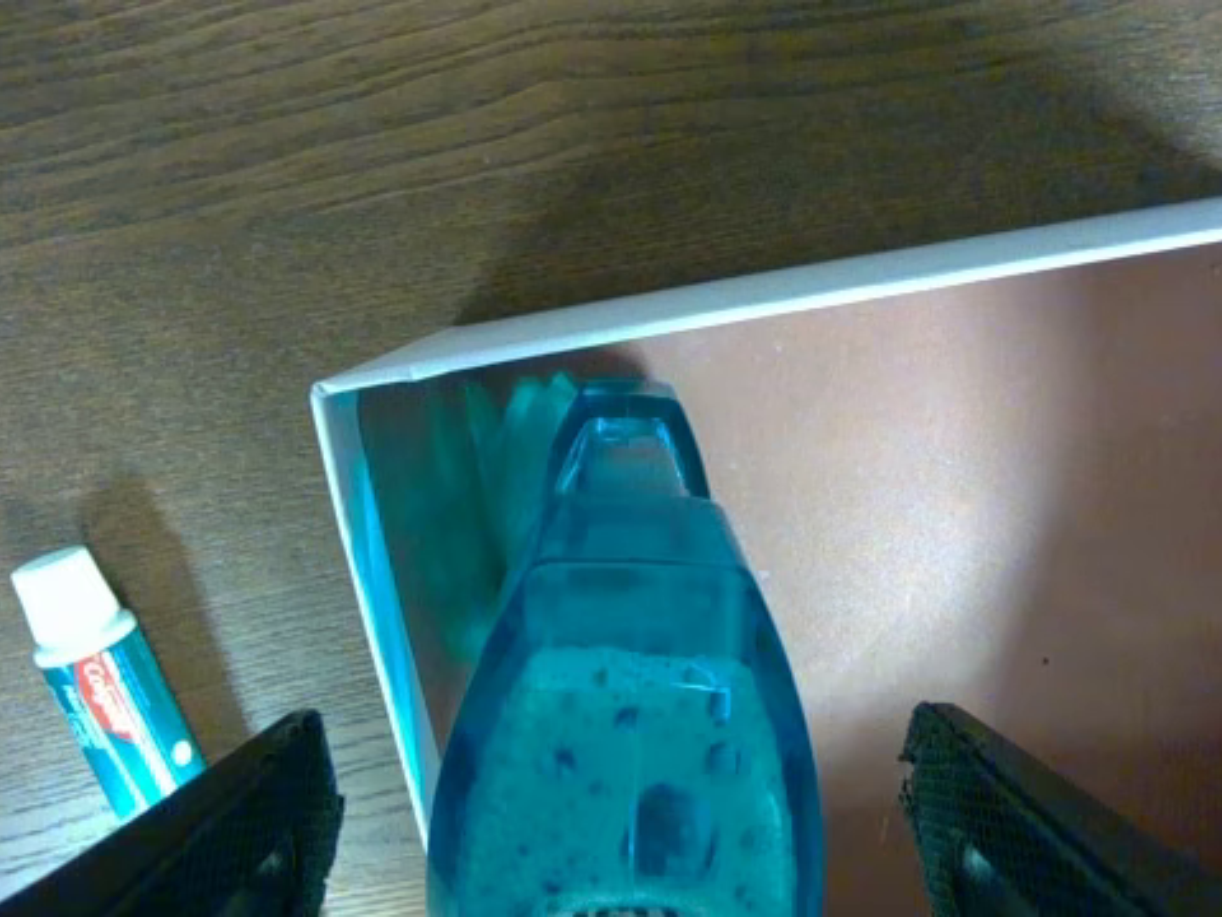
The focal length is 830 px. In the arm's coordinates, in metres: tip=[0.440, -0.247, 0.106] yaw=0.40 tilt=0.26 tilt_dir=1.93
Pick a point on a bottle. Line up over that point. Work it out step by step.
Bottle: pixel (95, 658)
Going straight down, the gripper lands at: (623, 752)
Offset right in the picture ~ -0.124 m
Offset up in the picture ~ -0.033 m, ignoring height (the point only appears above the landing spot because of the viewpoint)
Picture right, in the arm's axes = (cos(yaw), sin(yaw)) = (cos(0.40), sin(0.40)) = (0.921, 0.389)
Picture up, in the arm's axes = (-sin(yaw), cos(yaw)) = (-0.389, 0.921)
Move = offset right * picture right + offset up * picture up = -0.124 * (0.921, 0.389) + (-0.033) * (-0.389, 0.921) = (-0.101, -0.079) m
Goal = tip + move = (0.440, -0.247) + (-0.101, -0.079) = (0.339, -0.326) m
Distance to move = sqrt((-0.101)**2 + (-0.079)**2) = 0.128 m
Already lined up (within 0.02 m)? 0.128 >= 0.02, so no
